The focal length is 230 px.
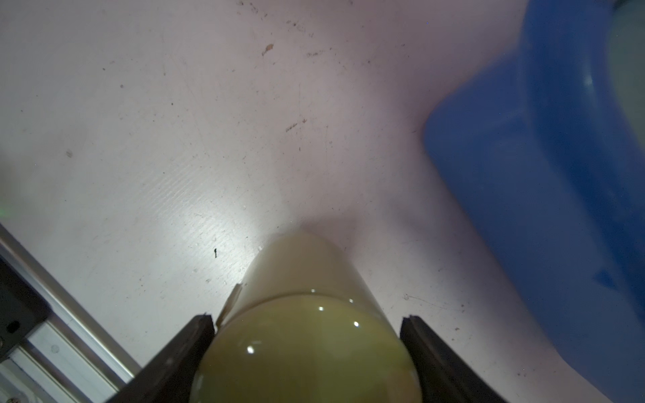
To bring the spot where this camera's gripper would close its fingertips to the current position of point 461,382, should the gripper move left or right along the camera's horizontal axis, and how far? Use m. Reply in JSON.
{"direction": "right", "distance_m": 0.042}

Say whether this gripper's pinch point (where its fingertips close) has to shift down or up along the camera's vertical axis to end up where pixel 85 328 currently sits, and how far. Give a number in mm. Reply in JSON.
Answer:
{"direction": "down", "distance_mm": 45}

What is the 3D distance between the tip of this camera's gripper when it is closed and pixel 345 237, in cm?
9.8

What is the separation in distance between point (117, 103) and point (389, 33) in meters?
0.212

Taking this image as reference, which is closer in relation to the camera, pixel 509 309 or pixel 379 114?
pixel 379 114

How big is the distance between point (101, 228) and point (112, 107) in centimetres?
8.7

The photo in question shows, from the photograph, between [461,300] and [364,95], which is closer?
[364,95]

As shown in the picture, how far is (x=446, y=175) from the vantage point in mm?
177

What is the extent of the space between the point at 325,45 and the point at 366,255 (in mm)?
158

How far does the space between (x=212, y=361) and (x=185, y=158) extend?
0.475 ft

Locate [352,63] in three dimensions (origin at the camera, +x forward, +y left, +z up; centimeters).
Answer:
(17.5, -3.2, 10.0)

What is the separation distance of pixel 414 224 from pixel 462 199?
4.0cm

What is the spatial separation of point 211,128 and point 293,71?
74 millimetres

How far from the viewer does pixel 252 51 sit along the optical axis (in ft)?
0.558

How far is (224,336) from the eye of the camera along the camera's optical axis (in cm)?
7.3

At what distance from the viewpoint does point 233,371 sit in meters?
0.069

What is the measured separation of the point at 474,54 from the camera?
0.179 metres

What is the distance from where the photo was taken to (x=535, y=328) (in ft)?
0.671

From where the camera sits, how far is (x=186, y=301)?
0.184 m

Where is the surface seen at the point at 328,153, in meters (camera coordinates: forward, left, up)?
(0.180, -0.013, 0.035)

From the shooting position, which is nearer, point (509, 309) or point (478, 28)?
point (478, 28)

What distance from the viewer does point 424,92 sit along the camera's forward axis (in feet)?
0.590

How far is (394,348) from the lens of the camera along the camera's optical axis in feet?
0.237

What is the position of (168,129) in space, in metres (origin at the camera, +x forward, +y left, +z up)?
(0.172, 0.109, 0.051)

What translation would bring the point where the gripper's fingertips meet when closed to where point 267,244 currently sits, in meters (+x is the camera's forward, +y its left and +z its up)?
(0.088, 0.036, 0.018)
